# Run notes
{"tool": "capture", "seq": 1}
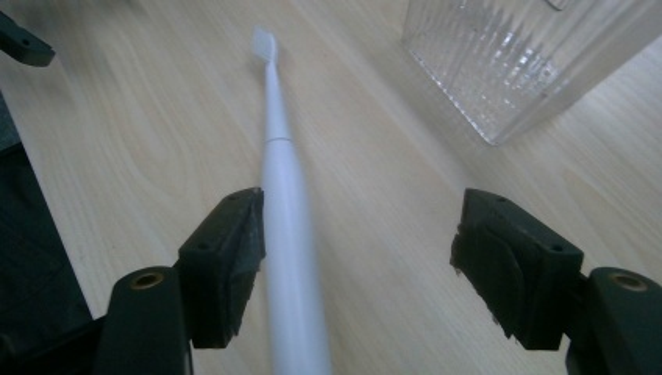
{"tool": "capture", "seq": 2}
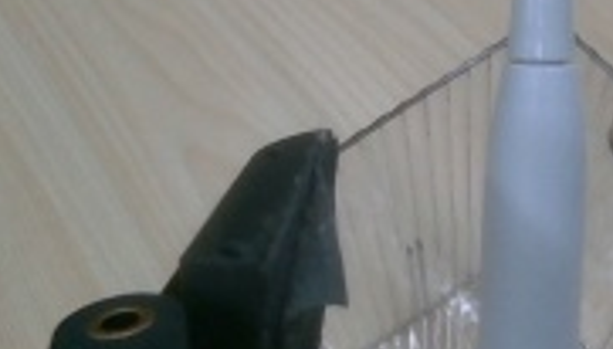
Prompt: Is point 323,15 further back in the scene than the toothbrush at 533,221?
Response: Yes.

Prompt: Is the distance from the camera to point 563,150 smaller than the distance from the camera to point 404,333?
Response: Yes.

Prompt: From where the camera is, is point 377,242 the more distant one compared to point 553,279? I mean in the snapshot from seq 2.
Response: Yes.

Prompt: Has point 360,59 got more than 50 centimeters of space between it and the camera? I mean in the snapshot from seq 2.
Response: No.

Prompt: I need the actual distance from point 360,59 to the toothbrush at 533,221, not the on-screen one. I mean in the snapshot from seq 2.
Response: 17.5 centimeters.

